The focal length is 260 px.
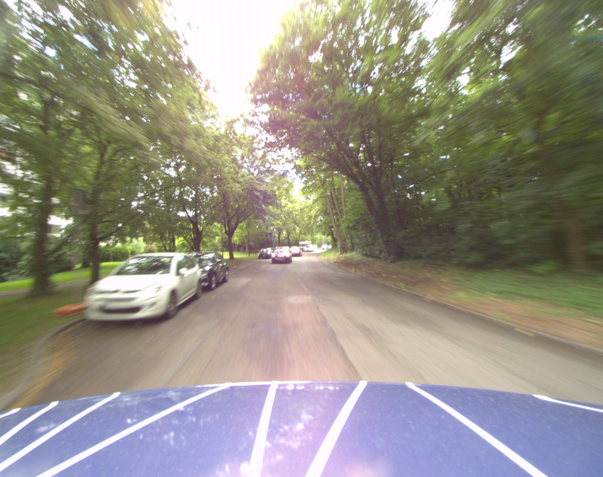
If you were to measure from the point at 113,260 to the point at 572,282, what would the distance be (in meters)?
44.5

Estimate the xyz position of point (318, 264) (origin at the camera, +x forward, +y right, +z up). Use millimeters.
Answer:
(25131, 1442, -2471)

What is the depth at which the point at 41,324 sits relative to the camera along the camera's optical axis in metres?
5.24

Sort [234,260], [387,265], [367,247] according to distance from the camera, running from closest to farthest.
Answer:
[387,265] → [367,247] → [234,260]

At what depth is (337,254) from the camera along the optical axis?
34.5m

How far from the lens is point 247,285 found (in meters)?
12.0

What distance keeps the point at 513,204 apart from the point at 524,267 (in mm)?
2107

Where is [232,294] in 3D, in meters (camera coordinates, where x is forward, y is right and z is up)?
(9.62, -2.65, -2.10)

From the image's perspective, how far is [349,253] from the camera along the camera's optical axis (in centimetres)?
2817

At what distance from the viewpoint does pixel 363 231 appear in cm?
2124

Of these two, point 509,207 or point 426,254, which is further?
point 426,254

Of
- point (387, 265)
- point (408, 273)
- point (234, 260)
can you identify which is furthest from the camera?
point (234, 260)

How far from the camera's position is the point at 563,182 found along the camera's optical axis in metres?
6.58

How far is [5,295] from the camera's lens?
10.4 m

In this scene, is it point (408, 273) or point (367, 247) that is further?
point (367, 247)

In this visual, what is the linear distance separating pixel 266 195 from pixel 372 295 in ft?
47.5

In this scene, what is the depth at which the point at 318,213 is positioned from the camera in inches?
1594

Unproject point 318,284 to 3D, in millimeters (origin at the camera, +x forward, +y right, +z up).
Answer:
(12146, 713, -2105)

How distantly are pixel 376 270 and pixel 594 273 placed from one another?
8473 millimetres

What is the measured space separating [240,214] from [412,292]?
2579 centimetres

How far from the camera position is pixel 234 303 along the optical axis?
7816 millimetres

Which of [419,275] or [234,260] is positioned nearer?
[419,275]

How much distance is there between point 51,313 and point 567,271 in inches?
534
